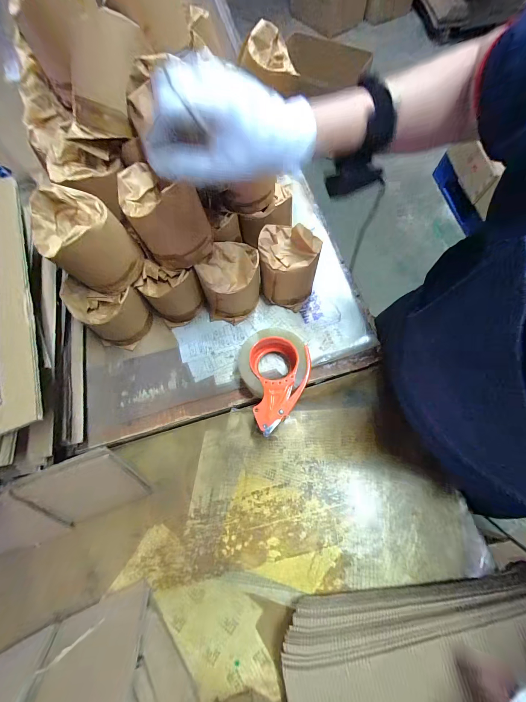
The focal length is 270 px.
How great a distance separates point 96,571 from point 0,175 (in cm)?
81.4

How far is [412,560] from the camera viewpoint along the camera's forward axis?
40.3cm

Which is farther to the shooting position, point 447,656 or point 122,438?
point 122,438

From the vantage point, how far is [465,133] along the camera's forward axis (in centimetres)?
30.5

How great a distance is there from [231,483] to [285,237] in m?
0.420

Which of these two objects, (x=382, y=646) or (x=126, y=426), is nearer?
(x=382, y=646)

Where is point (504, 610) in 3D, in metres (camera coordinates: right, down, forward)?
(0.311, 0.333, 0.351)

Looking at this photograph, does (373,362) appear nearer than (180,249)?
No

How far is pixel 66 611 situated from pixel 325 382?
503 millimetres

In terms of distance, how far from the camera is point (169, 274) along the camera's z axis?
1.456 feet

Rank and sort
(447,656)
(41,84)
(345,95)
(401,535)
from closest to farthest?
(345,95) → (447,656) → (401,535) → (41,84)

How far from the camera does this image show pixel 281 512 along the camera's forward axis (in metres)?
0.422

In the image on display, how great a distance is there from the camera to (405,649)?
0.330 m

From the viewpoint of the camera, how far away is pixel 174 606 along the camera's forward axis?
38.9 centimetres

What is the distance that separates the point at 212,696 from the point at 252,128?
665 mm

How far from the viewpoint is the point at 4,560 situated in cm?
39.6

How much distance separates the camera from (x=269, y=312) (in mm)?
530

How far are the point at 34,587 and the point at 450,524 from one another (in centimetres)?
61.6

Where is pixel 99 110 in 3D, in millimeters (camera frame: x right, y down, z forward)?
(-211, -310, 351)

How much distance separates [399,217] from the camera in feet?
1.733

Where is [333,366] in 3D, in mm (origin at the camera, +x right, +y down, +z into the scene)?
(127, 28, 493)

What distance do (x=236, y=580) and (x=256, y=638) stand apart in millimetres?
75

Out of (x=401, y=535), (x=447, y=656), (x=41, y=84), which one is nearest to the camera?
(x=447, y=656)
